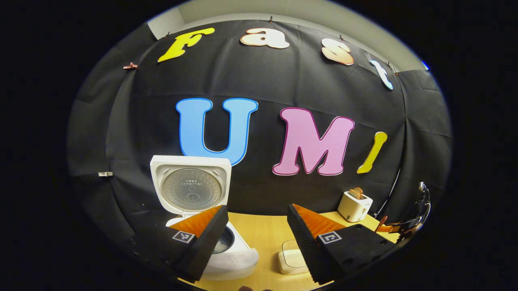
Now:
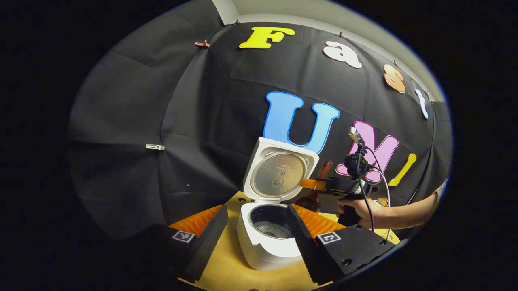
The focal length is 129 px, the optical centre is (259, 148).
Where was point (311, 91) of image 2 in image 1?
[220, 88]
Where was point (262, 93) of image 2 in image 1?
[172, 104]
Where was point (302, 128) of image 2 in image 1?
[217, 132]
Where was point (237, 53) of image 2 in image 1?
[156, 68]
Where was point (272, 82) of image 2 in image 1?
[181, 90]
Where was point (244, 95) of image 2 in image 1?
[159, 110]
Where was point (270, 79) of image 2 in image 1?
[179, 88]
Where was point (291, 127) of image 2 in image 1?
[205, 134]
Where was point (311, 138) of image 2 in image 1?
[230, 141]
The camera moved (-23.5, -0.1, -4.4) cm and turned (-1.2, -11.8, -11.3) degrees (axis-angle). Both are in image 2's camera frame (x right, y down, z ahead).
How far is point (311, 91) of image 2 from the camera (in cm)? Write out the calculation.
In image 1: (220, 88)
Lens distortion: too large to triangulate
Depth by eye ≈ 49.2 cm
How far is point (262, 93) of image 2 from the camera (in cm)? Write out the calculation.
In image 1: (172, 104)
Lens distortion: too large to triangulate
Depth by eye ≈ 53.0 cm
